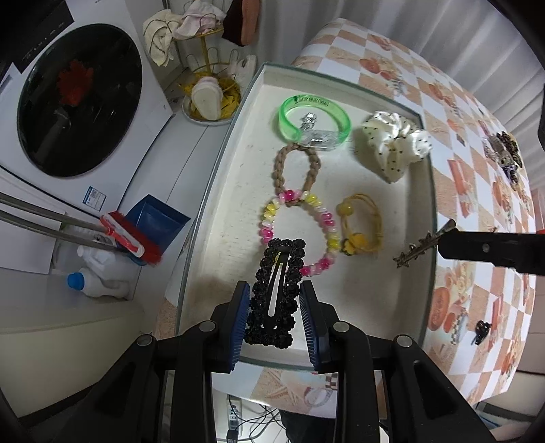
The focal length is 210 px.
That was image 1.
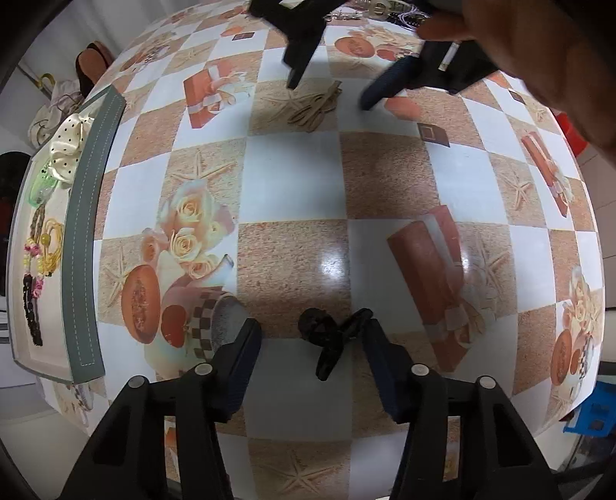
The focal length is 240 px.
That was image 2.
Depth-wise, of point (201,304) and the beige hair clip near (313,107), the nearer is point (201,304).
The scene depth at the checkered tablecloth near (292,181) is 14.1 cm.
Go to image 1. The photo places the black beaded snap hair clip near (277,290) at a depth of 13.2 cm.
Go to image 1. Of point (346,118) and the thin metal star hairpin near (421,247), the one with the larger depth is point (346,118).
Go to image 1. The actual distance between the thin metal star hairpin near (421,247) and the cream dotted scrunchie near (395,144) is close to 10.3 cm.
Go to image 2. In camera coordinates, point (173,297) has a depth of 13.1 cm.
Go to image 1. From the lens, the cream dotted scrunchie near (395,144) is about 16.9 cm away.
